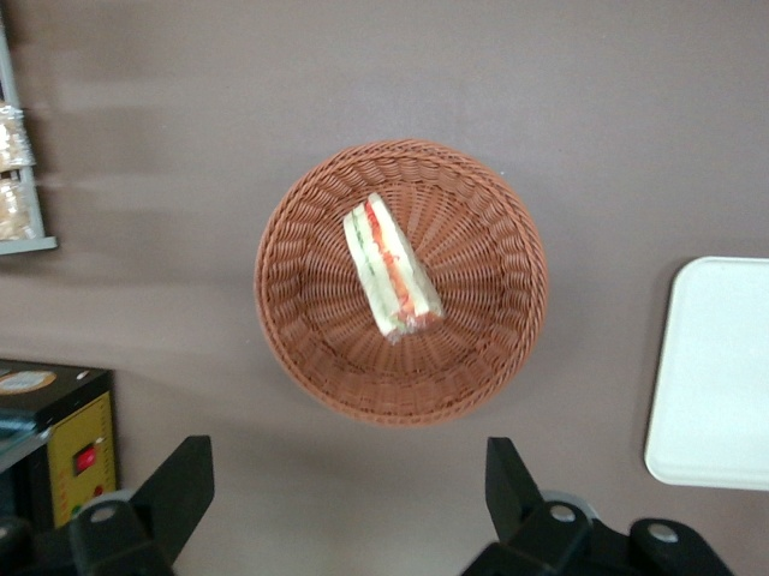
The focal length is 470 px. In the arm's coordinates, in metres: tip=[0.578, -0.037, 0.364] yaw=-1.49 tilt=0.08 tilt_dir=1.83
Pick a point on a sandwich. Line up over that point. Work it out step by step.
Sandwich: pixel (391, 268)
Spot straight below the gripper: (395, 304)
Offset right in the picture ~ -0.006 m
Offset up in the picture ~ 0.029 m
Picture right, in the arm's axes = (cos(yaw), sin(yaw)) = (cos(-1.49), sin(-1.49)) = (0.081, -0.997)
Picture up, in the arm's axes = (-sin(yaw), cos(yaw)) = (0.997, 0.081)
Move = offset right * picture right + offset up * picture up = -0.006 * (0.081, -0.997) + 0.029 * (0.997, 0.081) = (0.028, 0.008) m
Goal = tip + move = (0.578, -0.037) + (0.028, 0.008) = (0.606, -0.029) m
Length of the move = sqrt(0.028**2 + 0.008**2) = 0.029 m
Lined up already (within 0.02 m)? 0.029 >= 0.02, so no
